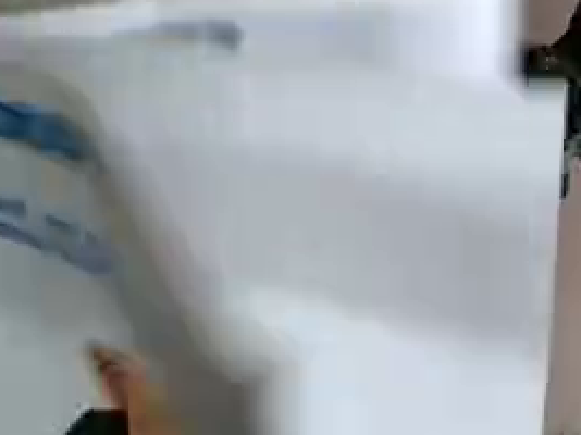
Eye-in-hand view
Could you estimate how far the spot at (492, 333) is from the camera?
Answer: about 0.184 m
Judging from the image, how far is the spot at (499, 107) from the spot at (133, 286)?
Answer: about 0.081 m
What's the range from the camera to the spot at (133, 286)?
Answer: about 0.171 m
Give an estimate of the distance between the spot at (492, 333) and the spot at (390, 292).
Answer: about 0.029 m
depth from camera for the spot at (48, 81)
Answer: about 0.161 m
